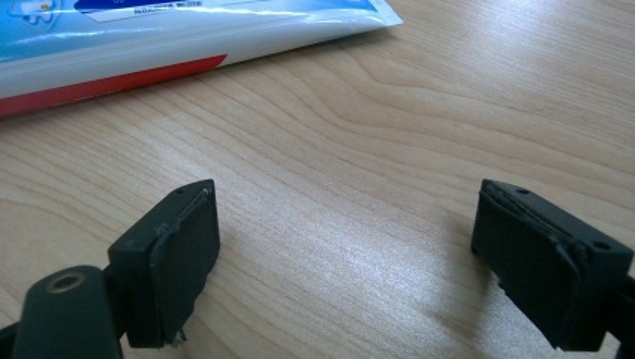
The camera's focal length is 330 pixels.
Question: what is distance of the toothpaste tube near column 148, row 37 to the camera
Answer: It's 11.8 centimeters away.

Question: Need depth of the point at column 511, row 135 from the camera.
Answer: Around 12.4 centimeters.

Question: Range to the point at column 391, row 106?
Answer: I'd say 13.1 centimeters.

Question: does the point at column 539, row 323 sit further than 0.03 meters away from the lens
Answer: Yes

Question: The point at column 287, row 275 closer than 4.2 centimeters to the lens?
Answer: No

